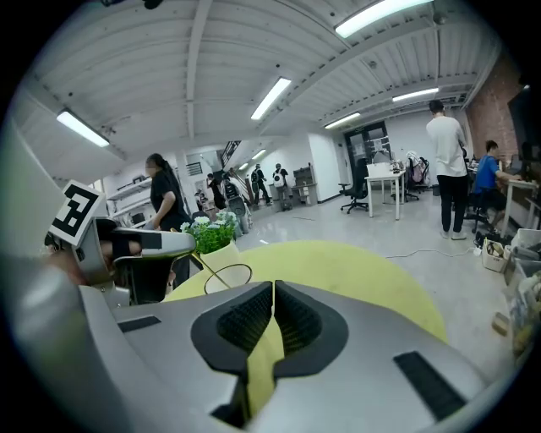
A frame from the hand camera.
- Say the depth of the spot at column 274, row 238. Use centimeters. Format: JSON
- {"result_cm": 260.0}
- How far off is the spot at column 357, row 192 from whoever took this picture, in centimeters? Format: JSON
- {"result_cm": 243.4}
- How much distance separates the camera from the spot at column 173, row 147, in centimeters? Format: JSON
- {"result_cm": 271.7}
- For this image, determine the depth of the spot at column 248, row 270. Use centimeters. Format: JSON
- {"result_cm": 20.5}
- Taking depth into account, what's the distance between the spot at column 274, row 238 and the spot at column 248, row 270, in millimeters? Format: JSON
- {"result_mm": 2416}
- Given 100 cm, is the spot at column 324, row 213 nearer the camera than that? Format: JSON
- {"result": false}
